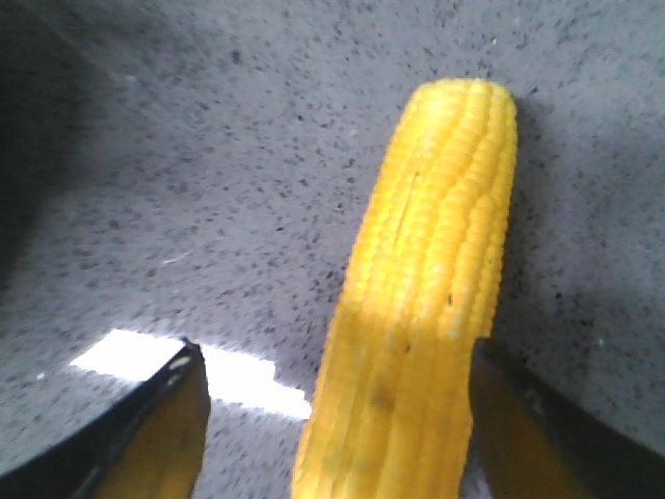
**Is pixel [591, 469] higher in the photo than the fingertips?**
No.

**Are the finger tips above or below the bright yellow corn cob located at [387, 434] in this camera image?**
In the camera image, the finger tips are above the bright yellow corn cob located at [387, 434].

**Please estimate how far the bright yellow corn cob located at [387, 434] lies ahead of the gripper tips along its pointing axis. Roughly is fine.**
Around 18 mm to go.

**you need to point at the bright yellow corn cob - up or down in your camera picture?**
Down.

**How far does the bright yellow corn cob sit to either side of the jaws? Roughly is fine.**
14 mm right to line up with the bright yellow corn cob.

